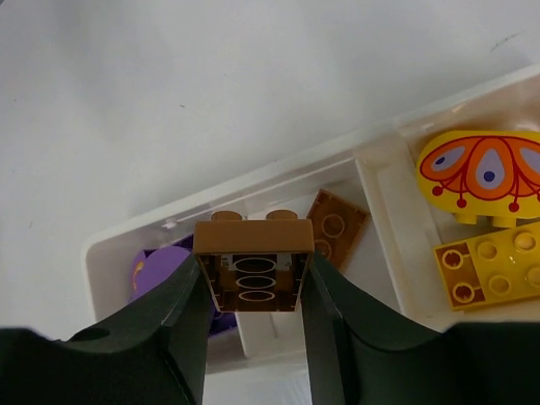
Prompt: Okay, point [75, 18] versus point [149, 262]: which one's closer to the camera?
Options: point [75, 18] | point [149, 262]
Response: point [149, 262]

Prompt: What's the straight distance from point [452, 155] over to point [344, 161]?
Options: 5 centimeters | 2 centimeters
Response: 5 centimeters

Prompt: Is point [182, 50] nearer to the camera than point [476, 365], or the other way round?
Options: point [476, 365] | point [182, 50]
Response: point [476, 365]

